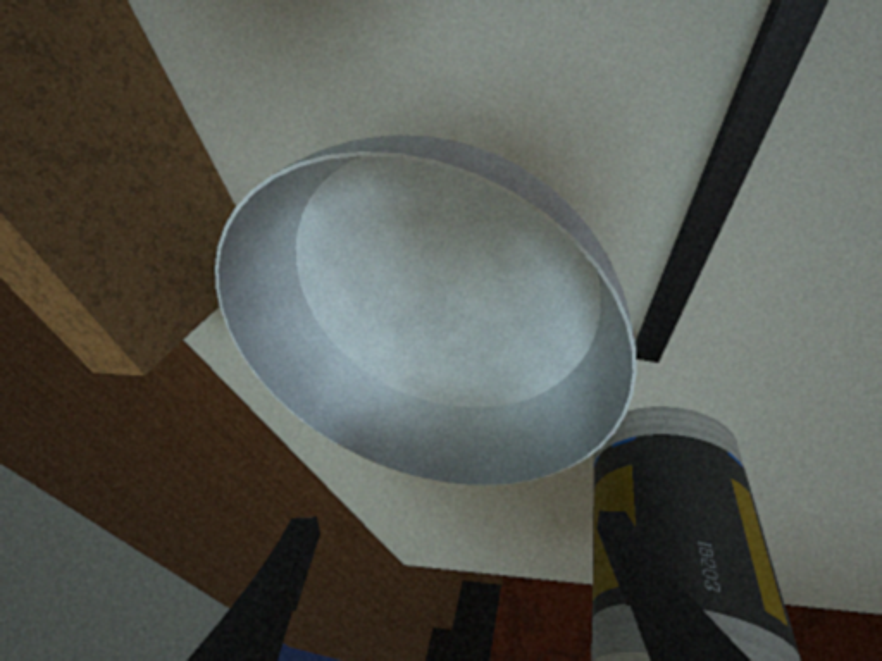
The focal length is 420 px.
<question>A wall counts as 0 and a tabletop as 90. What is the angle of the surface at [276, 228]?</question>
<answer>19 deg</answer>
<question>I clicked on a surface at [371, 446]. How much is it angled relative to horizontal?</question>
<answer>87 deg</answer>
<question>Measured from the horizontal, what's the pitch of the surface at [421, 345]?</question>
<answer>0 deg</answer>
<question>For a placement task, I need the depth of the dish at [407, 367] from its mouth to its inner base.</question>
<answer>38 mm</answer>
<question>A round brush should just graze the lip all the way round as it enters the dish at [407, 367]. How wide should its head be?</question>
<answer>147 mm</answer>
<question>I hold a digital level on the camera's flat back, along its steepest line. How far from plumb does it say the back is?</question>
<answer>47 deg</answer>
